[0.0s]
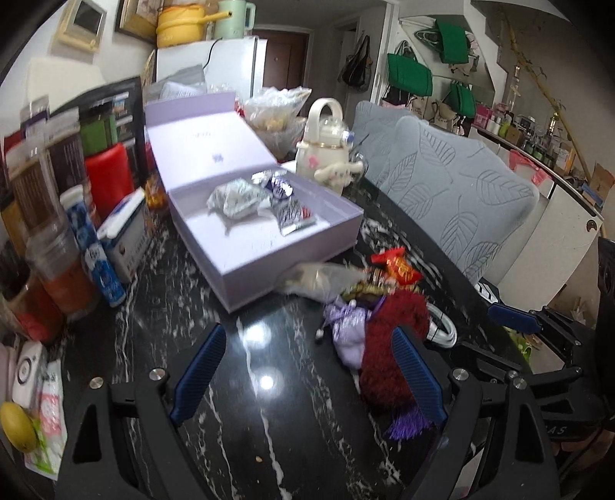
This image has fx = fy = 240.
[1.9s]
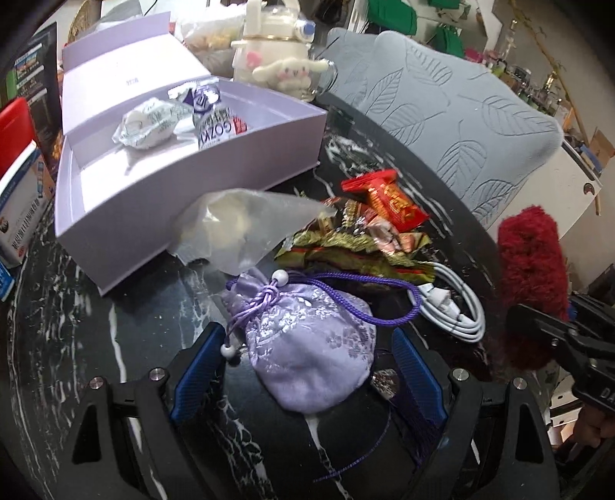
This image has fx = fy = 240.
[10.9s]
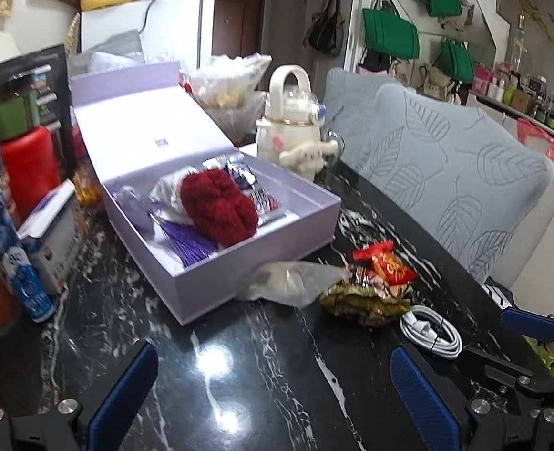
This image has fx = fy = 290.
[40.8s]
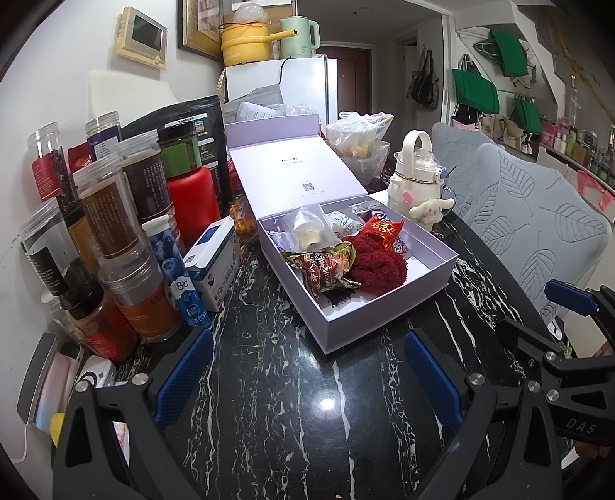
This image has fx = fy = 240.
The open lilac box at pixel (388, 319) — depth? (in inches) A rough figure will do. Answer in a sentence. The open lilac box at pixel (388, 319) sits 11 inches from the camera.
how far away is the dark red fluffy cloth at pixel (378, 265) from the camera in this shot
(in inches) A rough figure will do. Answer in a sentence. The photo places the dark red fluffy cloth at pixel (378, 265) at a depth of 11 inches.
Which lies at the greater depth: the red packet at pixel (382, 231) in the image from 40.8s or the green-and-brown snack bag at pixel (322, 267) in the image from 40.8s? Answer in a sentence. Of the red packet at pixel (382, 231) in the image from 40.8s and the green-and-brown snack bag at pixel (322, 267) in the image from 40.8s, the more remote from the camera is the red packet.
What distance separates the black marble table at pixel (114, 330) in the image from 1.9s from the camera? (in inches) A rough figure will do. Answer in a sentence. By my estimate, the black marble table at pixel (114, 330) in the image from 1.9s is 4 inches from the camera.
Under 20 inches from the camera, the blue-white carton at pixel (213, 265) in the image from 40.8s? Yes
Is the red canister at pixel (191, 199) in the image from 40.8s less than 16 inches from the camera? Yes
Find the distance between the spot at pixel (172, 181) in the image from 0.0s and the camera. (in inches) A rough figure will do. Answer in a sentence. The spot at pixel (172, 181) in the image from 0.0s lies at roughly 13 inches from the camera.
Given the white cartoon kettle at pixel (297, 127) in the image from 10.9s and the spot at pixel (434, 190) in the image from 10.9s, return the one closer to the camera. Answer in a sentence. Of the spot at pixel (434, 190) in the image from 10.9s and the white cartoon kettle at pixel (297, 127) in the image from 10.9s, the one nearer the lens is the white cartoon kettle at pixel (297, 127) in the image from 10.9s.
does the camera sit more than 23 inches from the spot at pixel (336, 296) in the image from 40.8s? No
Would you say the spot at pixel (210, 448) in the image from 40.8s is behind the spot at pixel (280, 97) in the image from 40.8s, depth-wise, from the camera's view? No
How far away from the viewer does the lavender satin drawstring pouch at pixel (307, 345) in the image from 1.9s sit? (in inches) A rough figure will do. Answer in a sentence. The depth at the lavender satin drawstring pouch at pixel (307, 345) in the image from 1.9s is 4 inches.
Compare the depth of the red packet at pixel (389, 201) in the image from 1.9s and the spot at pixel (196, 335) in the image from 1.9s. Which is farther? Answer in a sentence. Of the red packet at pixel (389, 201) in the image from 1.9s and the spot at pixel (196, 335) in the image from 1.9s, the one sitting further away is the red packet at pixel (389, 201) in the image from 1.9s.
